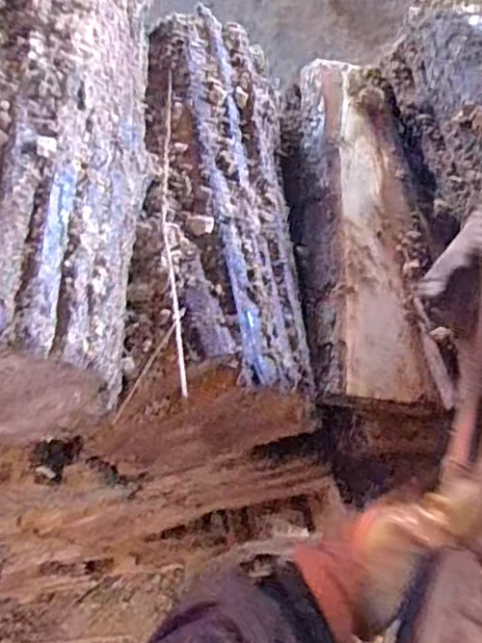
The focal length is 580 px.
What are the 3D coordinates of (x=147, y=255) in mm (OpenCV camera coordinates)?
(-74, -52, 459)

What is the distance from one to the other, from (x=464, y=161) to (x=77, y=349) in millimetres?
447

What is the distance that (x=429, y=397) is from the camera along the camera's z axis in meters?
0.430

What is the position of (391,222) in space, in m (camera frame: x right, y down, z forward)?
(0.145, -0.095, 0.555)

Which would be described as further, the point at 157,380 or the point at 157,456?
the point at 157,456

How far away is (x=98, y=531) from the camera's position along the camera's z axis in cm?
65.1

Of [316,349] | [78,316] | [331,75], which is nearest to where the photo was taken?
[78,316]

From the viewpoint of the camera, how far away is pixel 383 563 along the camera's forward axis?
357 mm

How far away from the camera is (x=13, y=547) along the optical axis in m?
0.858

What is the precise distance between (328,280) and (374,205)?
0.123 metres

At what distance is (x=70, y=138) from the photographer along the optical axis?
1.373 feet

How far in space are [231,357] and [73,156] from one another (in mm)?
182

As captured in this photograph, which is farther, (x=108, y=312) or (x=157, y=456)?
(x=157, y=456)

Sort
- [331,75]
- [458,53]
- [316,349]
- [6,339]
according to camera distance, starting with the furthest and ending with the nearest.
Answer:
[331,75] > [458,53] > [316,349] > [6,339]

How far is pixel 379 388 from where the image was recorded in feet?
1.397

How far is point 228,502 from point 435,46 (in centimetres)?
57.5

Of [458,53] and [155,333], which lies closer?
[155,333]

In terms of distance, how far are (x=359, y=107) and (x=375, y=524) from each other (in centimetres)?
51.2

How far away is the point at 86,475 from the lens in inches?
19.13

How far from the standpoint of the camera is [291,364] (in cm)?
42.7

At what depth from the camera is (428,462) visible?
42.6 cm

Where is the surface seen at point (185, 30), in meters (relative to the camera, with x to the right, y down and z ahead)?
(-0.066, -0.349, 0.690)

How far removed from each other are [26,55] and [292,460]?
16.29 inches
